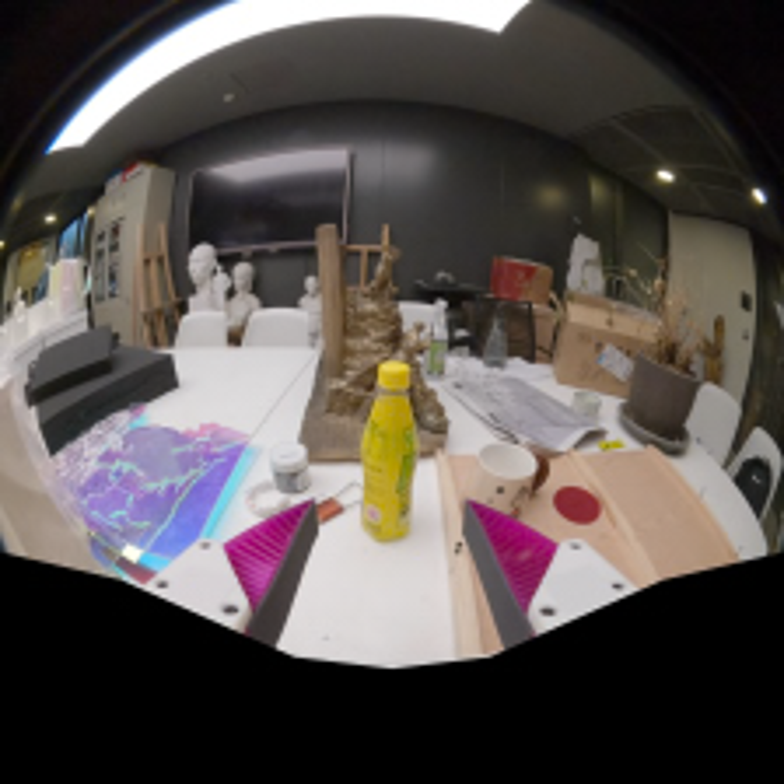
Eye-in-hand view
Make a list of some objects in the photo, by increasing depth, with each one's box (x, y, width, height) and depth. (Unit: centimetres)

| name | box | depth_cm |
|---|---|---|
| yellow bottle | [360, 360, 60, 182] | 30.4 |
| white mug | [469, 444, 81, 74] | 34.2 |
| red disc | [553, 486, 49, 39] | 40.3 |
| small white jar | [270, 441, 42, 53] | 40.5 |
| wooden board | [298, 364, 150, 98] | 52.1 |
| newspaper | [444, 374, 162, 78] | 71.8 |
| cardboard box | [553, 298, 105, 101] | 83.0 |
| cardboard box | [490, 256, 63, 48] | 198.8 |

